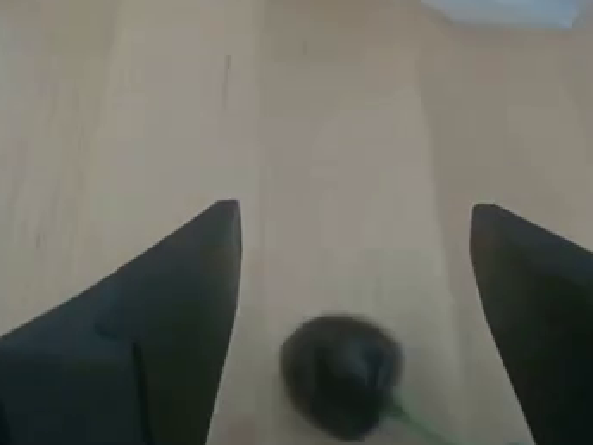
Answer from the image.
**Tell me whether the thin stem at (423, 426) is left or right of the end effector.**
right

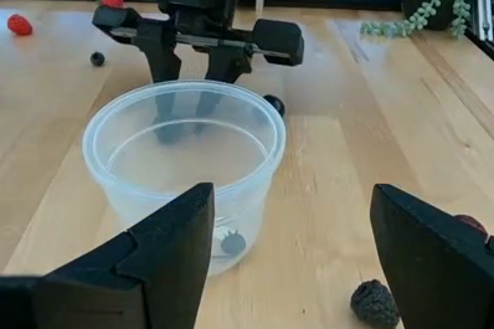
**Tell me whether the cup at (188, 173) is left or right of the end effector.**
left

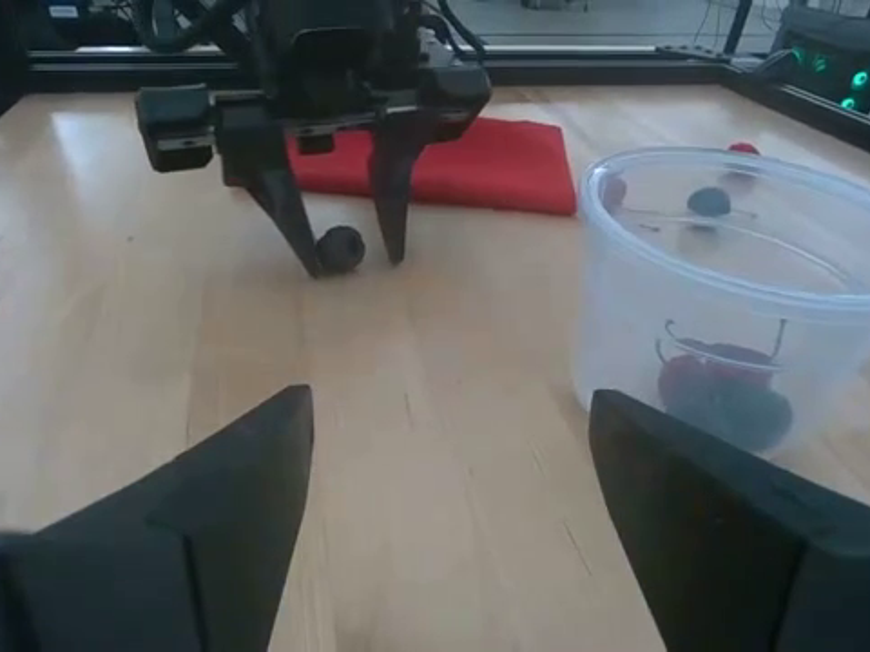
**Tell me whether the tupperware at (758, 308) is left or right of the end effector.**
right

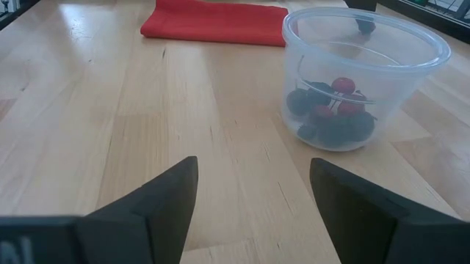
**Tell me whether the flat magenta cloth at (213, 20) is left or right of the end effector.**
left

